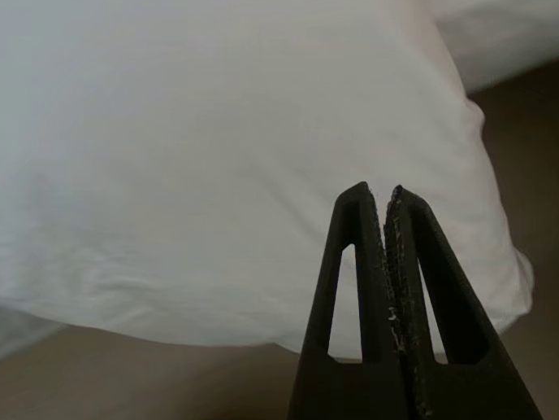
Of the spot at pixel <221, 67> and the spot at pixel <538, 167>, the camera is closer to the spot at pixel <221, 67>.
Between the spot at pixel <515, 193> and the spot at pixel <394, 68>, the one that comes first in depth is the spot at pixel <394, 68>.
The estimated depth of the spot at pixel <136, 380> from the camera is 97.9 cm.
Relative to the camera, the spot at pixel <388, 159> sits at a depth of 29.0 cm.
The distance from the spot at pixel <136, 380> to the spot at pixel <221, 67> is 83.7 cm.
